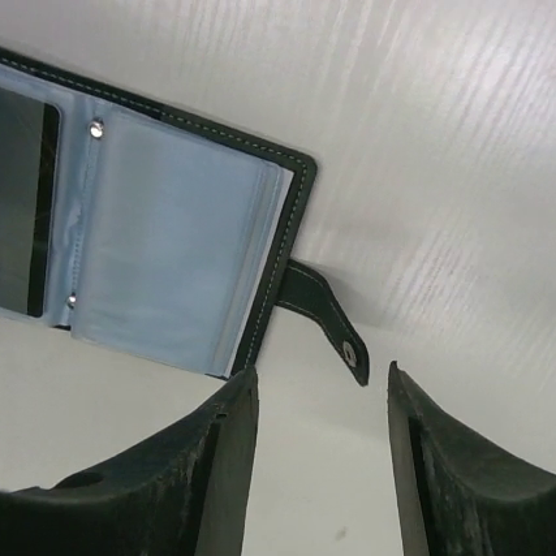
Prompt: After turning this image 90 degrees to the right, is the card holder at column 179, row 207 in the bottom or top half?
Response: Top.

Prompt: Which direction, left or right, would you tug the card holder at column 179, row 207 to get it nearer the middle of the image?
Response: Right.

